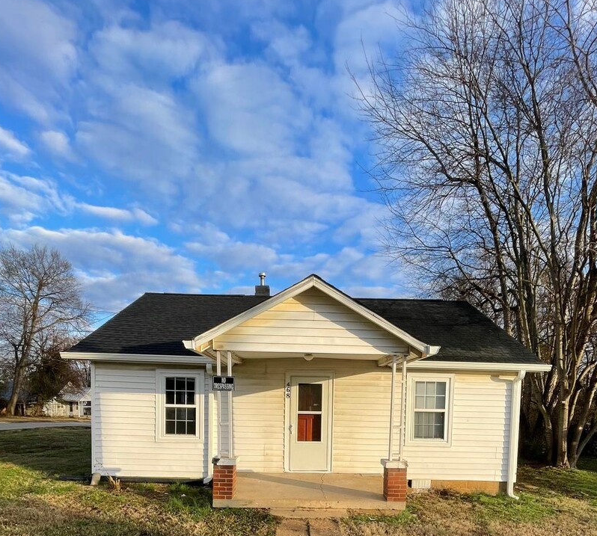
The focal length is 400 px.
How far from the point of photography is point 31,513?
19.5 feet

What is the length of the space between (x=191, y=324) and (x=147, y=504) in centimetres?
377

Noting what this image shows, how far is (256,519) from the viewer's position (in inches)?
238

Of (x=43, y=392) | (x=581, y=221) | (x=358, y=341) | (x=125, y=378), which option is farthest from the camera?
(x=43, y=392)

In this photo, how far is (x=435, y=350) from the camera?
636 cm

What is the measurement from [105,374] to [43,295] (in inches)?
1060

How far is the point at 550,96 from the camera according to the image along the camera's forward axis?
980cm

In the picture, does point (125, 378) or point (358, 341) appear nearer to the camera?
point (358, 341)

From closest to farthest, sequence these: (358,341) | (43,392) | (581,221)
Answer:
(358,341) < (581,221) < (43,392)

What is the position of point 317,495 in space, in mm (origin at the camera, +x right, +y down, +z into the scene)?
(325, 3809, 6684)

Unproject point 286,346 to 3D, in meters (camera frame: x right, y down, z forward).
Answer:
(-0.20, 1.30, 6.63)

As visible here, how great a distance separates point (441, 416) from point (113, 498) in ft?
20.3

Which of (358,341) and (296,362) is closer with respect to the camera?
(358,341)

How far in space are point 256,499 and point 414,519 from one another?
2.50m

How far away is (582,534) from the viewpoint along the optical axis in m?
5.77

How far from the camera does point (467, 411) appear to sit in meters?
7.96

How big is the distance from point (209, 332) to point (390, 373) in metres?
3.86

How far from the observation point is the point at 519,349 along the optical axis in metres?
8.46

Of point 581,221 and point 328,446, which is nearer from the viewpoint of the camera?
point 328,446

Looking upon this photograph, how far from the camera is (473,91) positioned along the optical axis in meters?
10.7

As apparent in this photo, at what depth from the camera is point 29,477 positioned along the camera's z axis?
8.16 meters

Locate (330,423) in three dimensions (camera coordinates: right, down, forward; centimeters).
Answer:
(65, 314, 807)

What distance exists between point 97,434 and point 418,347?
632cm
